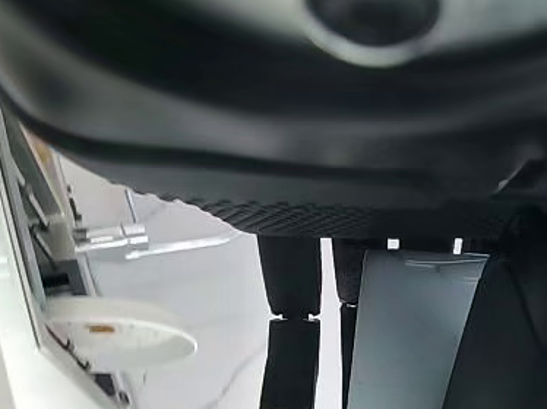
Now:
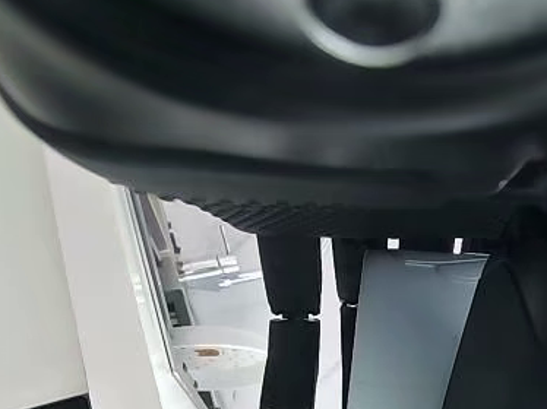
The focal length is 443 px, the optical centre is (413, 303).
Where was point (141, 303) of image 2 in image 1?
out of view
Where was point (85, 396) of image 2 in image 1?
out of view
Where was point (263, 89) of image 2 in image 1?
on the gripper
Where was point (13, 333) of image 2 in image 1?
out of view
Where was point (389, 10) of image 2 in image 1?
on the gripper
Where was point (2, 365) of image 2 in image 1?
out of view
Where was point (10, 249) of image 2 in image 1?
out of view
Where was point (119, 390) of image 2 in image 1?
out of view
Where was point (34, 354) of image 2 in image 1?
out of view
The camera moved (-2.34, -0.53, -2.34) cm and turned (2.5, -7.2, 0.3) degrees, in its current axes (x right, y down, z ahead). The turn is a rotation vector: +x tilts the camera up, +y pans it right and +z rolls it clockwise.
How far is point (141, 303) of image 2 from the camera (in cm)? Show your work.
Match in image 1: out of view, so can't triangulate
Estimated depth ≈ 33.0 cm
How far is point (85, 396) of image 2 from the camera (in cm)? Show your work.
Match in image 1: out of view, so can't triangulate
Estimated depth ≈ 32.3 cm
